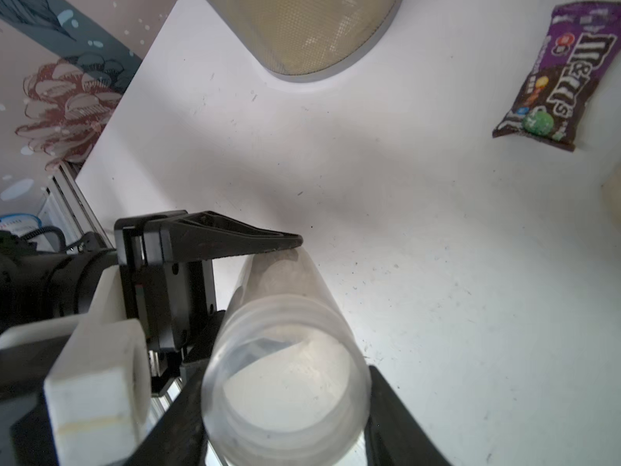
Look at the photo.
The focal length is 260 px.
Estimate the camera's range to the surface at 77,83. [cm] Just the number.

47.5

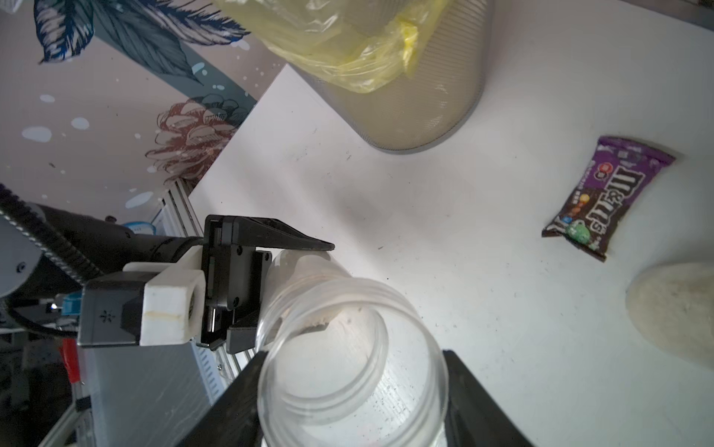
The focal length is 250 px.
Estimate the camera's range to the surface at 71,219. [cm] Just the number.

16.8

